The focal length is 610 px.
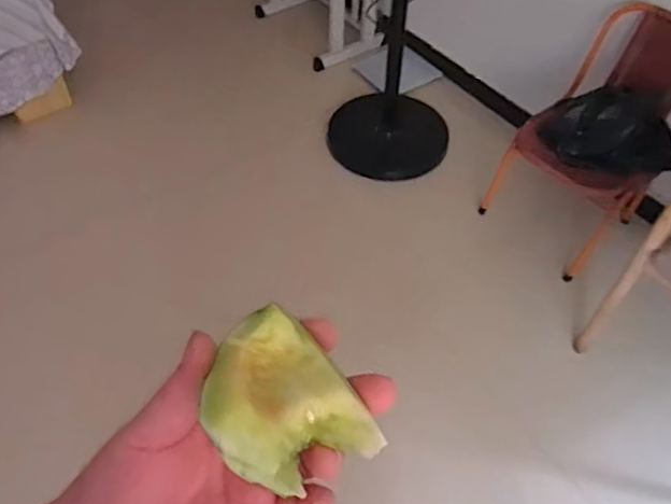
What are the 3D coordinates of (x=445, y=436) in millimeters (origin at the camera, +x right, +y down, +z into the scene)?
(301, 507, 1720)

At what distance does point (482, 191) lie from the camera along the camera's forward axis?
6.468 feet

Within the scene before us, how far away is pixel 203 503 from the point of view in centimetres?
27.9

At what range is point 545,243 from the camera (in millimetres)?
1804

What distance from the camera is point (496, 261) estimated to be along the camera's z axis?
188.4 cm

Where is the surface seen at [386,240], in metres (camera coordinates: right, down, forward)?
(0.170, -0.039, 2.062)

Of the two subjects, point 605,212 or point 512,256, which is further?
point 512,256

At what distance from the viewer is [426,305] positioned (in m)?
1.929

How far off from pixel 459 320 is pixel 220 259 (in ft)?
3.115

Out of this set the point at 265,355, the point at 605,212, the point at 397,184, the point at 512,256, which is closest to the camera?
the point at 265,355

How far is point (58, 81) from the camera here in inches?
83.19

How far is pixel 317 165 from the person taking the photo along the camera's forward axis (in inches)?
89.44

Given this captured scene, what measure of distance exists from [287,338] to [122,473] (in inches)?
3.67

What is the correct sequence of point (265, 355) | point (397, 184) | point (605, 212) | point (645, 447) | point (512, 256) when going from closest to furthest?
1. point (265, 355)
2. point (645, 447)
3. point (605, 212)
4. point (512, 256)
5. point (397, 184)

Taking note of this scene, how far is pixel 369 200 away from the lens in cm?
213.5

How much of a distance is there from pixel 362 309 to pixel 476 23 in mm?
1089

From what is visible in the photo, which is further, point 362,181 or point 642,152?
point 362,181

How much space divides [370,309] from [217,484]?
1736mm

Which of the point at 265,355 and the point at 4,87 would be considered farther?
the point at 4,87

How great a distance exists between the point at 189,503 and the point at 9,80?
2147 mm

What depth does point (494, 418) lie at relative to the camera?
170.6 cm

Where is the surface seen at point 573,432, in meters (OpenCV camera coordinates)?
(0.594, 0.450, 1.589)

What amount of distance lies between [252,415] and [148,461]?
0.230 feet
